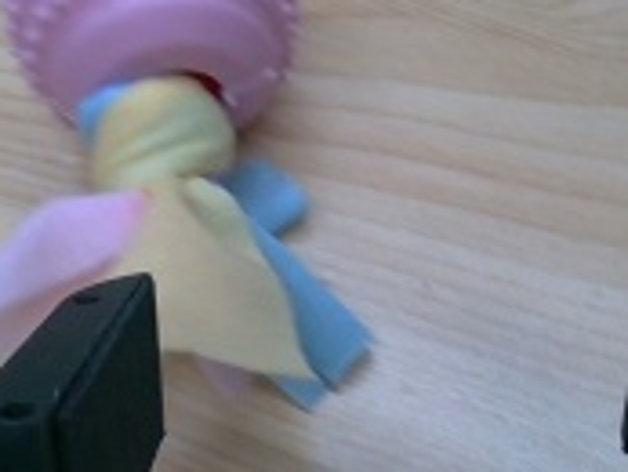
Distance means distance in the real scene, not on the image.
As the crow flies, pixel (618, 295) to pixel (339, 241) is 2.2 inches.
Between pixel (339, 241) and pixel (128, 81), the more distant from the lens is pixel (339, 241).
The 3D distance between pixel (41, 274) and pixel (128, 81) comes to 1.8 inches.
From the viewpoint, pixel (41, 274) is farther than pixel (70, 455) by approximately 1.4 inches.
